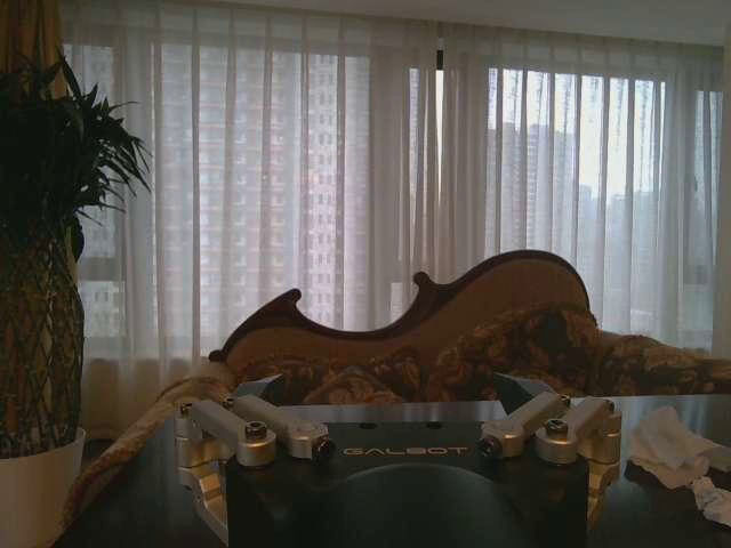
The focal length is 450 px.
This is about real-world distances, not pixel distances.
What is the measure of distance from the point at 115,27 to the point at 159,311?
1.48 meters

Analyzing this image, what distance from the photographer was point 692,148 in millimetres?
2803

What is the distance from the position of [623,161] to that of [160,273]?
2770 millimetres

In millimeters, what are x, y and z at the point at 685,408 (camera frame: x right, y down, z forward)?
(519, 208, 725)

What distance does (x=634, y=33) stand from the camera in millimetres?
2394

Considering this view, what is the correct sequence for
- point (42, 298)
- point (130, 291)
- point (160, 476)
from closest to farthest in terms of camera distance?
point (160, 476)
point (42, 298)
point (130, 291)

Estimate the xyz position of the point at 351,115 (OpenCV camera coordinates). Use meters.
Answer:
(-0.085, -0.904, 2.469)

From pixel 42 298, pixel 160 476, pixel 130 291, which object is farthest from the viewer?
pixel 130 291

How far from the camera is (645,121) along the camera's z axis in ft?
9.01

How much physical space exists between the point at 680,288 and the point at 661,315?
215mm

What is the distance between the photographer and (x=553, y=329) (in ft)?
5.75

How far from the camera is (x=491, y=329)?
5.835 feet

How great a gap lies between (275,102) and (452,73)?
40.36 inches

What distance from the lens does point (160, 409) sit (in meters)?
1.30

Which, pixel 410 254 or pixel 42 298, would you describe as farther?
pixel 410 254

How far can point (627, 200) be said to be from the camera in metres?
2.74

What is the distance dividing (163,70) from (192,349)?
147.5cm

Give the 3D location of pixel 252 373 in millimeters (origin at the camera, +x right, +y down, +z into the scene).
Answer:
(-410, 338, 1623)

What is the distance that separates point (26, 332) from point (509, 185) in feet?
7.98

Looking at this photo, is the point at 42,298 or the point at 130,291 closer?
the point at 42,298

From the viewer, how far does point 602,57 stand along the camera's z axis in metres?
2.69

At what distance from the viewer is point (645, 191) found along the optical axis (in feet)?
9.07

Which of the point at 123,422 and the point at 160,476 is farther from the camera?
the point at 123,422
